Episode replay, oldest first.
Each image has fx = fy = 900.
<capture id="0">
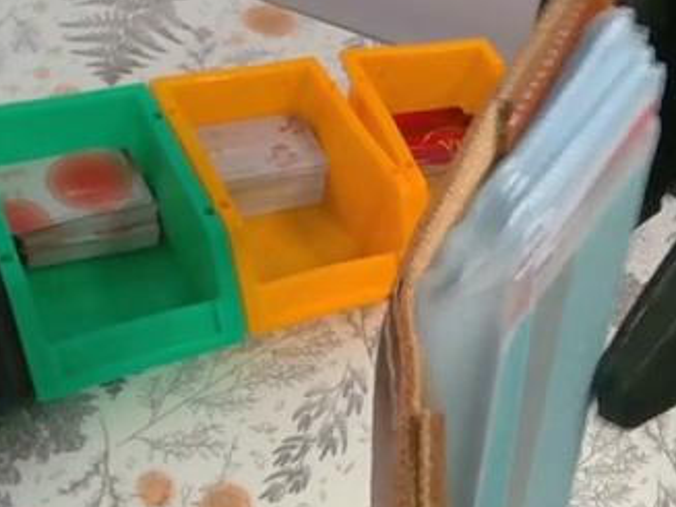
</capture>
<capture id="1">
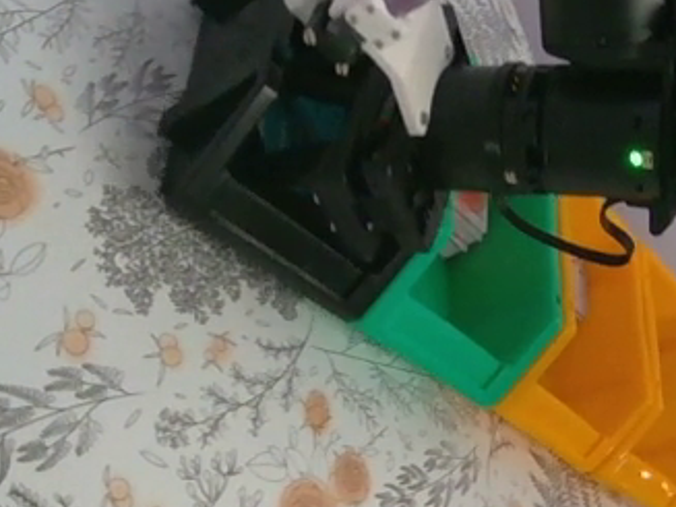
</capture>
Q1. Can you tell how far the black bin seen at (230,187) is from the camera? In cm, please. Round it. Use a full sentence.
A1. The depth of the black bin seen at (230,187) is 40 centimetres.

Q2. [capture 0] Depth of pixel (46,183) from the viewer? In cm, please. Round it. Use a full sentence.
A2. Measured from the camera, pixel (46,183) is 57 centimetres away.

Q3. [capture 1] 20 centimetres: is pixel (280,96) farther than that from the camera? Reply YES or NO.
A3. YES

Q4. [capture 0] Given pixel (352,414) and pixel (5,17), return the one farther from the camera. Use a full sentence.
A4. Between pixel (352,414) and pixel (5,17), the greater distance from the camera belongs to pixel (5,17).

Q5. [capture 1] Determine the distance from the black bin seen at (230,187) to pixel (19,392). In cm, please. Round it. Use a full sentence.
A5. As the crow flies, the black bin seen at (230,187) to pixel (19,392) is 13 centimetres.

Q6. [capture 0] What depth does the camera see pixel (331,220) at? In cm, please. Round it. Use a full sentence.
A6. The distance from the camera to pixel (331,220) is 63 centimetres.

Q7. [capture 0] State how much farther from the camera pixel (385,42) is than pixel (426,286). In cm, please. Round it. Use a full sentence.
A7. The extra depth of pixel (385,42) over pixel (426,286) is 80 centimetres.

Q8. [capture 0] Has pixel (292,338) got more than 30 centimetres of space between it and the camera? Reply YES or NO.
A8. YES

